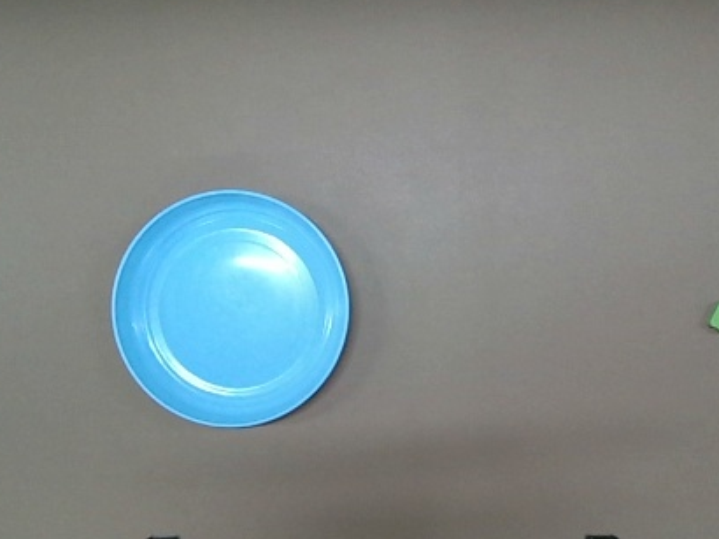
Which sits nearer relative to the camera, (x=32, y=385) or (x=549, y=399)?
(x=549, y=399)

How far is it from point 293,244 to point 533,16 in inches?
11.32

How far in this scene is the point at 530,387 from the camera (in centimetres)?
57.6

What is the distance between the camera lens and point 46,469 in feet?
2.007

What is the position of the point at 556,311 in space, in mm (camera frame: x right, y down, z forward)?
(171, 37, 576)

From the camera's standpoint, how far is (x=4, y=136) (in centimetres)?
62.4

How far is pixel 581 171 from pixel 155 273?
37.6 cm

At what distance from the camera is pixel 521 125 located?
58.4 cm

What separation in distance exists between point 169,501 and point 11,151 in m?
0.333

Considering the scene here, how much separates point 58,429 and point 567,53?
1.805 feet

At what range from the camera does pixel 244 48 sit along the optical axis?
608 mm

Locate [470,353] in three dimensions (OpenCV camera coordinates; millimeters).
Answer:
(97, 73, 582)

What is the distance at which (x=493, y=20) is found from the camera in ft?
1.933

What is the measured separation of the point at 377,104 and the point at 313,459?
312 mm

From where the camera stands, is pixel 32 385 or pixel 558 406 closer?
pixel 558 406

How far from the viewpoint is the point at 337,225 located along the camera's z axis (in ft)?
1.955

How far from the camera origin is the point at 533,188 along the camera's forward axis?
0.581 m

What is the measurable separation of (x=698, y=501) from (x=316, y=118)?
0.473 meters

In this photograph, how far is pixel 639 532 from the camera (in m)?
0.564

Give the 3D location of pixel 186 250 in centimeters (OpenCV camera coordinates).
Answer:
(-14.6, -1.6, 59.7)
